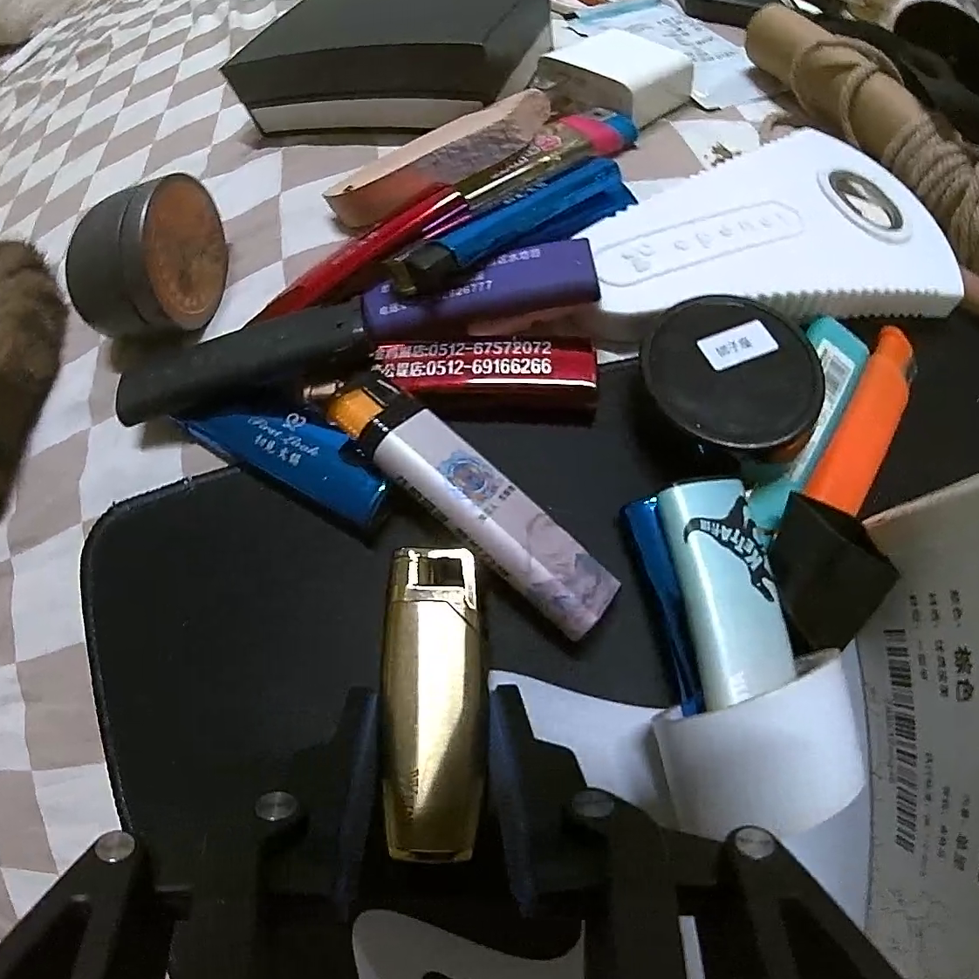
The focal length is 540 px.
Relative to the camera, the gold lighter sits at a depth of 11 cm.
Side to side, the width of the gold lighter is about 2 cm.
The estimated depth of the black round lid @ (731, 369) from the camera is 10 cm.
